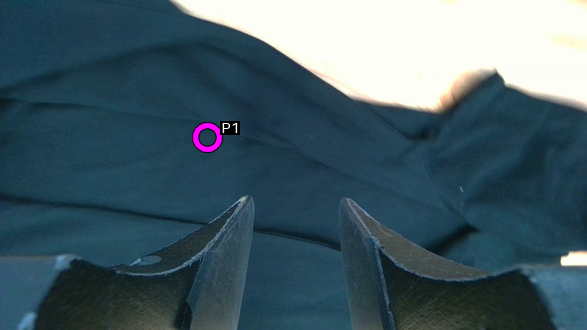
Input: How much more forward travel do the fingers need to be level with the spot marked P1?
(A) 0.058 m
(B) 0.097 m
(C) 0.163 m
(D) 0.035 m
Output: (B) 0.097 m
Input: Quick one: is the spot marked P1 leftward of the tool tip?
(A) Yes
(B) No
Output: (A) Yes
